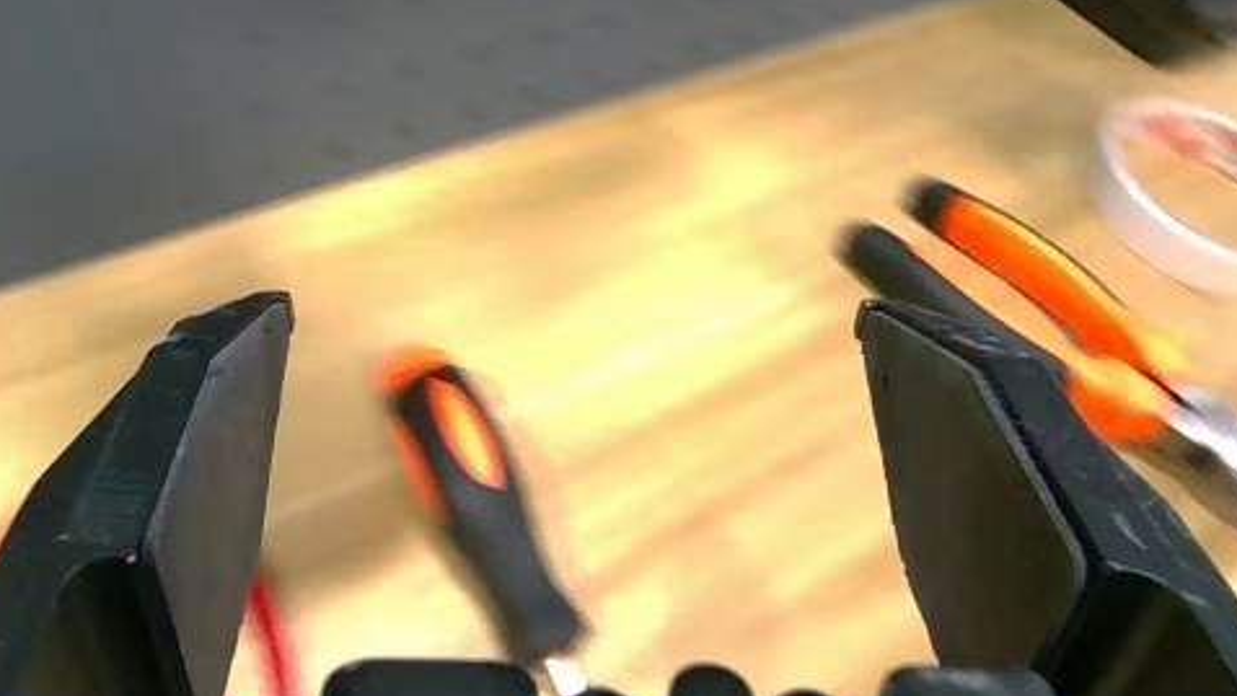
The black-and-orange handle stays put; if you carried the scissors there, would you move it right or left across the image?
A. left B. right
A

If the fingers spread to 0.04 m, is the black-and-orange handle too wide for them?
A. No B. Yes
A

